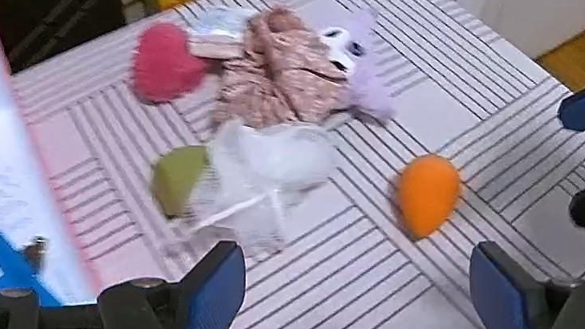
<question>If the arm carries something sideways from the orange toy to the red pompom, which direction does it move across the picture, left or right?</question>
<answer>left</answer>
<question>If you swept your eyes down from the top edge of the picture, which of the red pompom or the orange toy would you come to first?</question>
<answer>the red pompom</answer>
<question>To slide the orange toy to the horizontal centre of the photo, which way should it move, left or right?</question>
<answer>left</answer>
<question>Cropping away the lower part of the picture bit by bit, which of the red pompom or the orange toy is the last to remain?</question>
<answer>the red pompom</answer>
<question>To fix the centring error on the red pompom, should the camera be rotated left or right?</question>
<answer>left</answer>
